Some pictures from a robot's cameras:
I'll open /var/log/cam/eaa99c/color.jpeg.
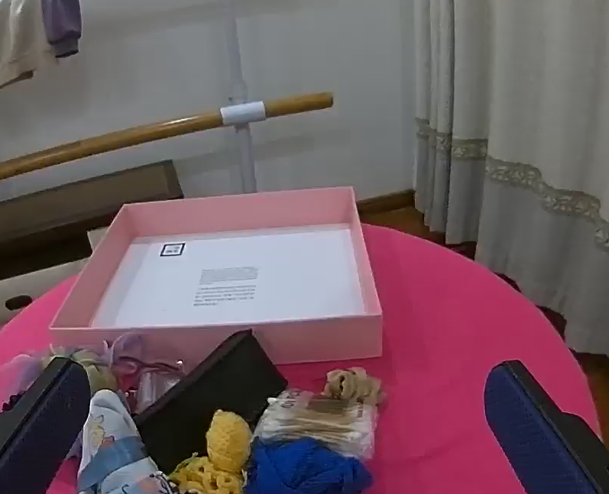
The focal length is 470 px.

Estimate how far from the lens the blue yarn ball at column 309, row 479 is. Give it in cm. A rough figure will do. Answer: approx. 25 cm
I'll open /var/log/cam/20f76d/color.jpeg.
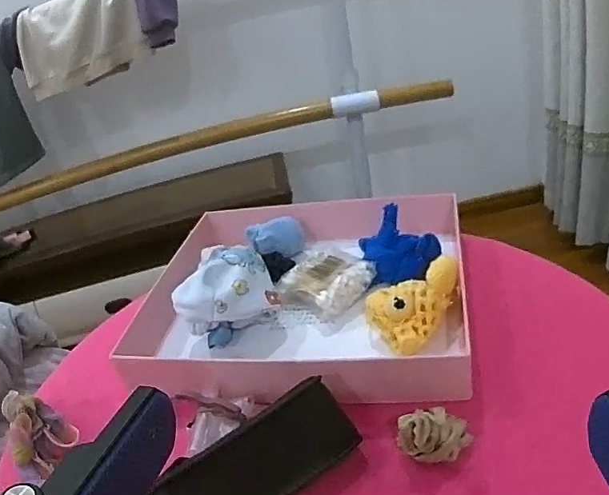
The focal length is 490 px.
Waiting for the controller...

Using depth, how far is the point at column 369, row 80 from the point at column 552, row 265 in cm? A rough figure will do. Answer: approx. 131 cm
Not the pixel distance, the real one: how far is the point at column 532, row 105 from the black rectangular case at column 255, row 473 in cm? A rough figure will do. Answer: approx. 183 cm
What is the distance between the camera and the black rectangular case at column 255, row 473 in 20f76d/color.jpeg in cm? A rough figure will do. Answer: approx. 28 cm
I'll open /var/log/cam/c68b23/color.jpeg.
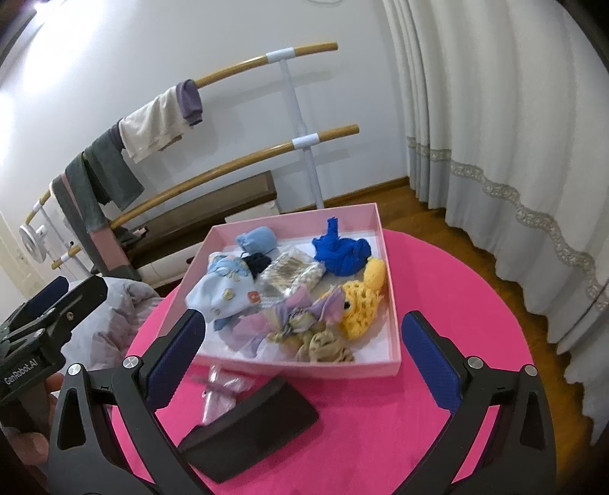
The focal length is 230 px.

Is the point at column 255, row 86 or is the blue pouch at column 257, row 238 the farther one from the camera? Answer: the point at column 255, row 86
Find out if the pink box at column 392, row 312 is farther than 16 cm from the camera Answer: yes
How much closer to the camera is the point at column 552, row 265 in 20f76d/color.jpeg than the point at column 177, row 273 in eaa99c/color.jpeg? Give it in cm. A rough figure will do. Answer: 7 cm
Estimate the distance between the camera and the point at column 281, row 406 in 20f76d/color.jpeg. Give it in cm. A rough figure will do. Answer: approx. 30 cm
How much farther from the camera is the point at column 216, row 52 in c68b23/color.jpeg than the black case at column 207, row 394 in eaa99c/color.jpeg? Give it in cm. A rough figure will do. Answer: 59 cm
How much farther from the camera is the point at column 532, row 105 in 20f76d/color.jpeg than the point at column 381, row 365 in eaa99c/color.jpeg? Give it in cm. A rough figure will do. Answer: 133 cm
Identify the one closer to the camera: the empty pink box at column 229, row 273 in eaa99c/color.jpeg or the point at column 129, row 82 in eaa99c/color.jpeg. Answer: the empty pink box at column 229, row 273 in eaa99c/color.jpeg
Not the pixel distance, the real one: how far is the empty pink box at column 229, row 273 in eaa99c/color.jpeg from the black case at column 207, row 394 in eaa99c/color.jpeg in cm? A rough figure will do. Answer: approx. 21 cm
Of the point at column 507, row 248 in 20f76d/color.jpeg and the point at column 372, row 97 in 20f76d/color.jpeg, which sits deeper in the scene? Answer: the point at column 372, row 97 in 20f76d/color.jpeg
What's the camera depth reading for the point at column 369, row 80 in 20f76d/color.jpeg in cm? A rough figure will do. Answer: approx. 160 cm
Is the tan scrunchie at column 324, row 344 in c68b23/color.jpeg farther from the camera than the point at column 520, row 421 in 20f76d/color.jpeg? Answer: no
